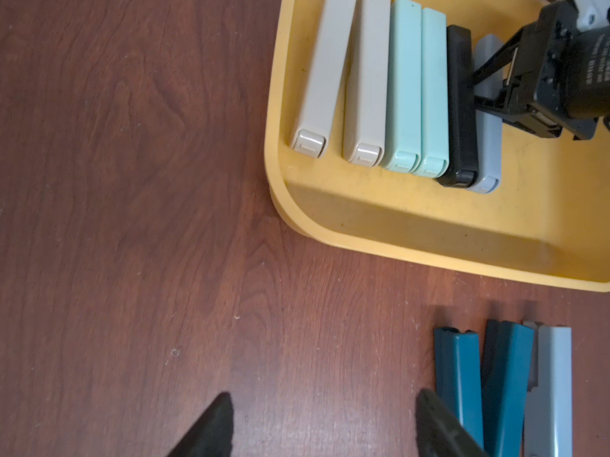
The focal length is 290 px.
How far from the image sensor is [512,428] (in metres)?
0.240

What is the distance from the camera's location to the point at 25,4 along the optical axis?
8.32 inches

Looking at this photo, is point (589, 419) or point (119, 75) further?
point (589, 419)

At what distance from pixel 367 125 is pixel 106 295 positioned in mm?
216

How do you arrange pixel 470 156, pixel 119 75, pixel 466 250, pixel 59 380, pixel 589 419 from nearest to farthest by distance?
pixel 59 380
pixel 119 75
pixel 470 156
pixel 466 250
pixel 589 419

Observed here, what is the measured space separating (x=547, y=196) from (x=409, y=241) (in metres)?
0.200

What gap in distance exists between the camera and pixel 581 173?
0.972ft

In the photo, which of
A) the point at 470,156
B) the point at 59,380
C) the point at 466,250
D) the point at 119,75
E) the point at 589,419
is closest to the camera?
the point at 59,380

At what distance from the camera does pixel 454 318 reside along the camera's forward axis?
0.272 m

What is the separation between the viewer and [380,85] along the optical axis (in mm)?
238

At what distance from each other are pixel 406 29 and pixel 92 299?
0.309m

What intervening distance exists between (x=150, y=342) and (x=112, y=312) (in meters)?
0.030

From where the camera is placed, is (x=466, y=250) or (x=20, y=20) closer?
(x=20, y=20)

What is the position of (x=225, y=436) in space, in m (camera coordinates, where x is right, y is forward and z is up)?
(-0.022, 0.083, -0.054)

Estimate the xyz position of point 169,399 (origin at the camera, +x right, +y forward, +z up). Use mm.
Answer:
(-90, 205, -107)

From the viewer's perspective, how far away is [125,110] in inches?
8.63

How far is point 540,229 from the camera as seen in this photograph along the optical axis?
0.314m

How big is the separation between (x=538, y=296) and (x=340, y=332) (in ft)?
0.774

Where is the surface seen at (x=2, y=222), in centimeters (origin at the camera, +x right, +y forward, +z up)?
(-18.2, 19.4, 0.4)

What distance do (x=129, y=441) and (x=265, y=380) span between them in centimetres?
8.8

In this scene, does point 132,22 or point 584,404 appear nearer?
point 132,22

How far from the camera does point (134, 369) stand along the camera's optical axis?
202 millimetres

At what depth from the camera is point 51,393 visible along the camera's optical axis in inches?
7.47
